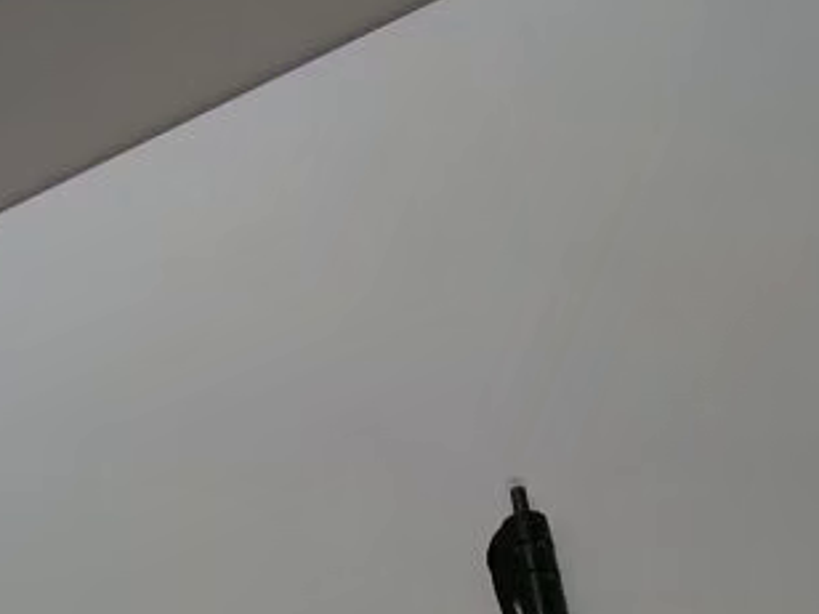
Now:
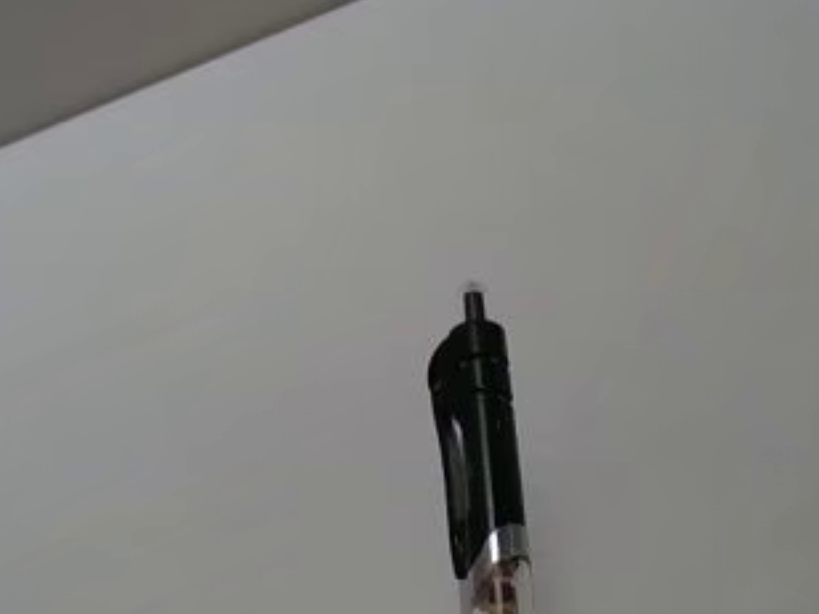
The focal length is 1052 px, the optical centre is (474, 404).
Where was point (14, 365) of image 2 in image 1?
[24, 400]
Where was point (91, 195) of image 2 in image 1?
[96, 241]
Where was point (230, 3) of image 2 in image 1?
[224, 55]
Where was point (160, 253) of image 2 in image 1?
[153, 295]
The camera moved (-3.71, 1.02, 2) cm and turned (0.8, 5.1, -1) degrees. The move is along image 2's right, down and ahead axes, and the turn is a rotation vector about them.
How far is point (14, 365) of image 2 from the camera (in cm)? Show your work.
Same point in image 1: (24, 400)
Lens distortion: small
Corrected for the turn = (24, 400) rotated by (-0.8, -5.1, 1) degrees = (-91, 406)
Shift in x = -91 - 14 = -105 px
Pixels from centre = -91 - 474 = -565 px
Depth = (focal length * move right - pixels from centre * move ahead) / shift = (1052 * (-3.71) - (-565) * 2) / (-105) = (-3902.92 - (-1130)) / (-105) = -2772.92 / (-105) = 26.4 cm
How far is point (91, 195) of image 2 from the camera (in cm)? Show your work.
Same point in image 1: (96, 241)
Lens distortion: small
Corrected for the turn = (96, 241) rotated by (-0.8, -5.1, 1) degrees = (-10, 243)
Shift in x = -10 - 91 = -101 px
Pixels from centre = -10 - 474 = -484 px
Depth = (focal length * move right - pixels from centre * move ahead) / shift = (1052 * (-3.71) - (-484) * 2) / (-101) = (-3902.92 - (-968)) / (-101) = -2934.92 / (-101) = 29.1 cm
